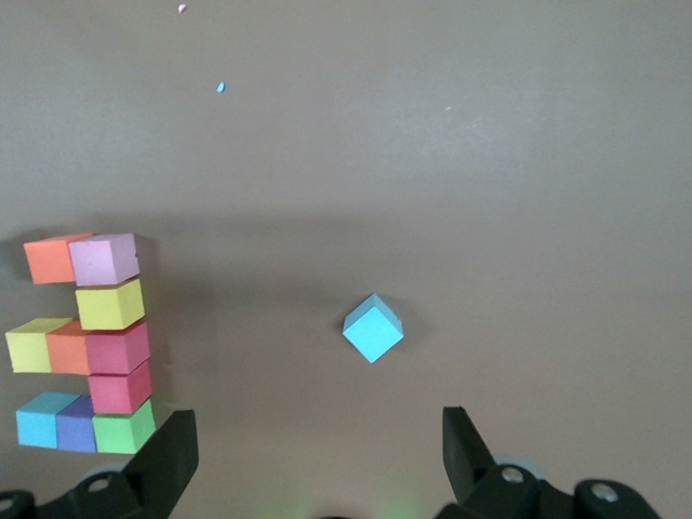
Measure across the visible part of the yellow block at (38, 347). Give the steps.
Real size ≈ 8.4 cm
Opposite edges: (38, 318), (38, 372)
Size in pixels = 372 - 318 = 54 px
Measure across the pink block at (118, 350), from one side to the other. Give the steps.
Real size ≈ 6.4 cm
Opposite edges: (114, 331), (124, 373)
Size in pixels = √((124 - 114)² + (373 - 331)²) = 43 px
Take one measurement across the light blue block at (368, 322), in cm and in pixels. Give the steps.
Real size ≈ 6.9 cm
Opposite edges: (356, 309), (390, 347)
Size in pixels = √((390 - 356)² + (347 - 309)²) = 51 px
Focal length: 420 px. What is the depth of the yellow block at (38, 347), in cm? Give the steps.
Distance = focal length × real size / size in pixels = 420 × 8.4 / 54 = 65.3 cm
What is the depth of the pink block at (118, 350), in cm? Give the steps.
Distance = focal length × real size / size in pixels = 420 × 6.4 / 43 = 62.5 cm
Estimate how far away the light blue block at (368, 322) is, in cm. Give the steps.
Distance = focal length × real size / size in pixels = 420 × 6.9 / 51 = 56.8 cm
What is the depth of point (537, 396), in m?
0.624
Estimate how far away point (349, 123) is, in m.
0.562
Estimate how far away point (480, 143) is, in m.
0.554
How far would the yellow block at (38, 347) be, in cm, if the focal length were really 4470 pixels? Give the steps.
Distance = focal length × real size / size in pixels = 4470 × 8.4 / 54 = 695.3 cm
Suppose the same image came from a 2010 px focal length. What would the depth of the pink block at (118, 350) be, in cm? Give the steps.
Distance = focal length × real size / size in pixels = 2010 × 6.4 / 43 = 299.2 cm
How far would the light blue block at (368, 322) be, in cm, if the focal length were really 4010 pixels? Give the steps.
Distance = focal length × real size / size in pixels = 4010 × 6.9 / 51 = 542.5 cm
